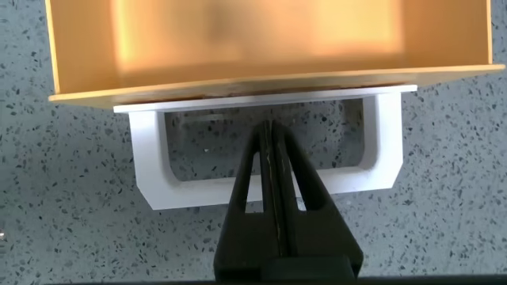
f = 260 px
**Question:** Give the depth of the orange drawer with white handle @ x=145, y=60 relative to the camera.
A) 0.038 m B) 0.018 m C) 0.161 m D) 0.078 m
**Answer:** C) 0.161 m

